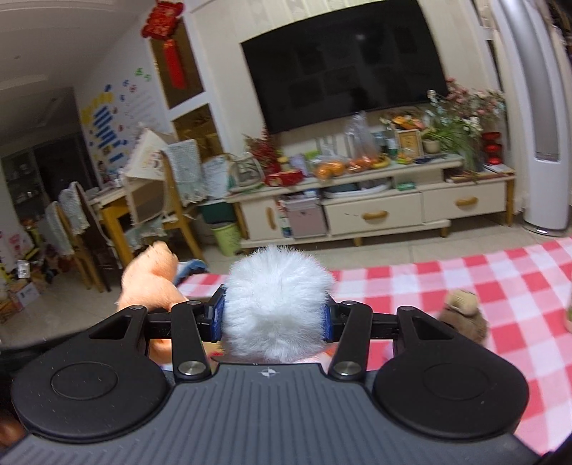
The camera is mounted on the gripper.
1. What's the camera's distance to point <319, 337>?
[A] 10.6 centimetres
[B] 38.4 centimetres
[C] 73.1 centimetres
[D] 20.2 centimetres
A
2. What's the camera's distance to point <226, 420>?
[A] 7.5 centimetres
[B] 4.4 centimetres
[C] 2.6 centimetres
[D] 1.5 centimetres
B
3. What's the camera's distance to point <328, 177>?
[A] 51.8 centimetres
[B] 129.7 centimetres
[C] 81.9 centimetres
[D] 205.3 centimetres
B
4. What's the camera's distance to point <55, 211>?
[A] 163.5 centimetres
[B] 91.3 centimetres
A
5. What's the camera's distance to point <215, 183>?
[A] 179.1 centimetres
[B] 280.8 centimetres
A
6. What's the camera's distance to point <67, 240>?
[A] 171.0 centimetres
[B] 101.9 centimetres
A
